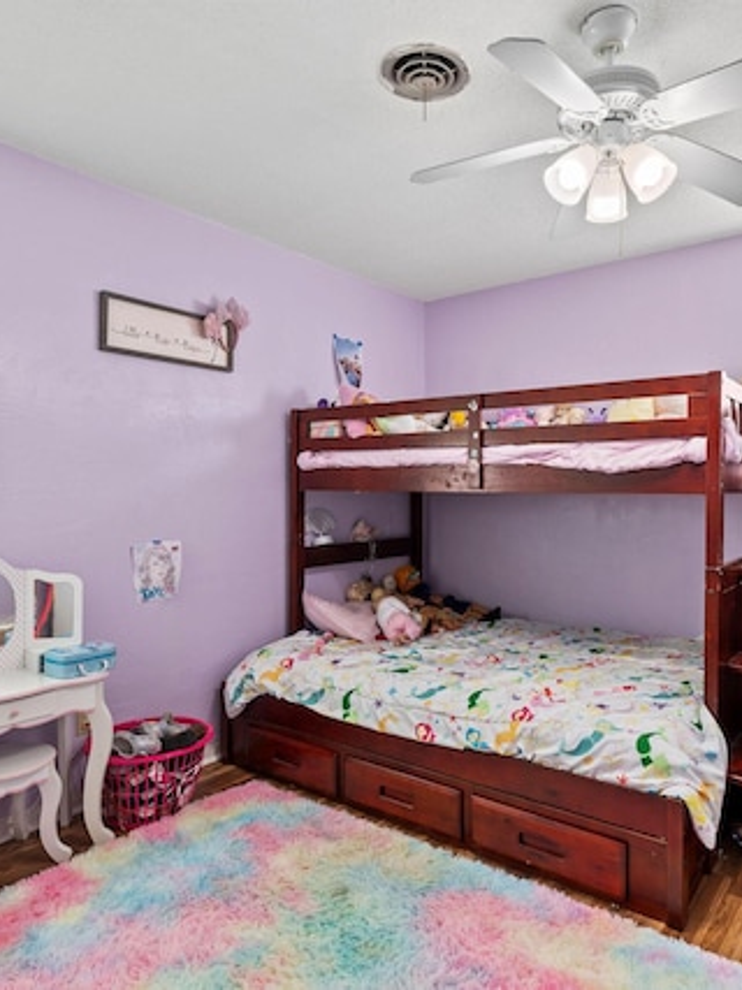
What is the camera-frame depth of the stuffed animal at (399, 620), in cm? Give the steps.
Edges: (377, 623), (424, 624)
Real size across the view ≈ 22.9 cm
Size in pixels = √((424 − 377)² + (624 − 623)²) = 47 px
Focal length ≈ 710 px
Depth = focal length × real size ÷ size in pixels = 710 × 22.9 ÷ 47 = 345.9 cm
